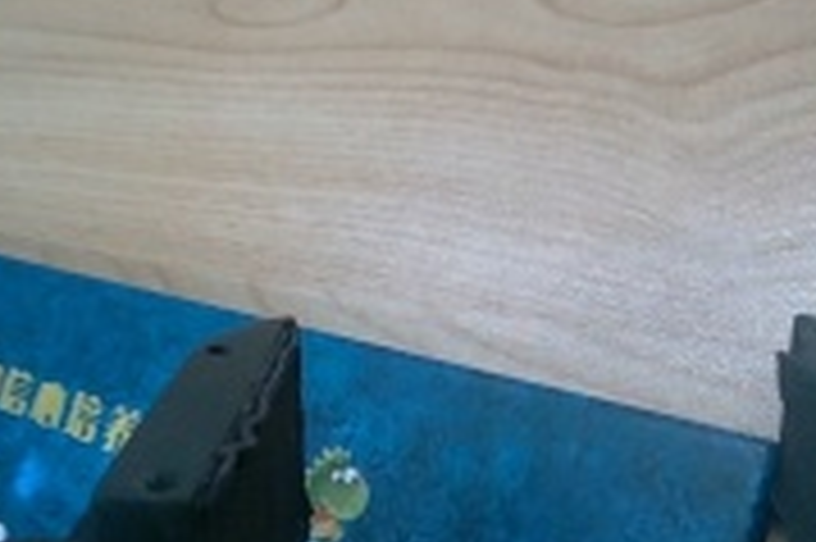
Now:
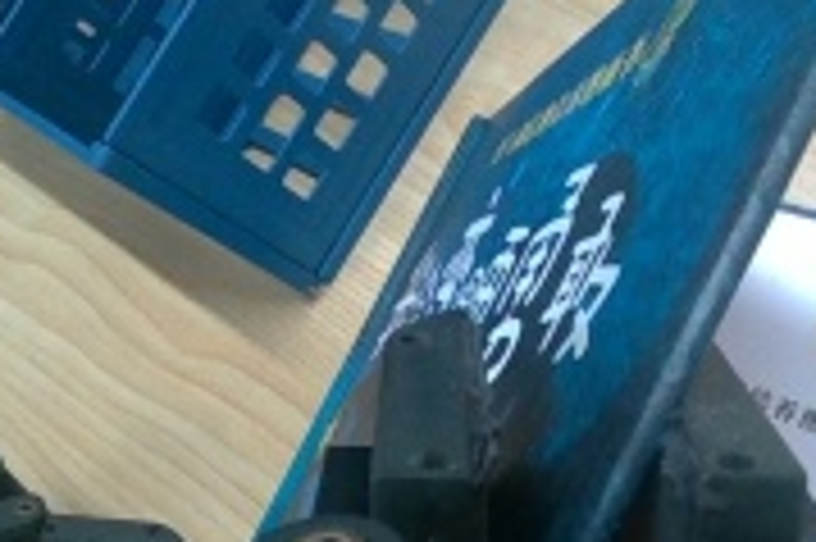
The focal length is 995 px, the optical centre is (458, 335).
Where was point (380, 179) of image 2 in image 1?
out of view
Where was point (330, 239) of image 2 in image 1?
out of view
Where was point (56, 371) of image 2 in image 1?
out of view
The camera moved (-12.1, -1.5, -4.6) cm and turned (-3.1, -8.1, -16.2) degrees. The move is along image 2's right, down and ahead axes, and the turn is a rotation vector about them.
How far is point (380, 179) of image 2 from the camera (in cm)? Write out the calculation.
In image 1: out of view, so can't triangulate
Depth by eye: about 31.0 cm
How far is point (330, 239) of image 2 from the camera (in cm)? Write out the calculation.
In image 1: out of view, so can't triangulate
Depth by eye: about 30.7 cm
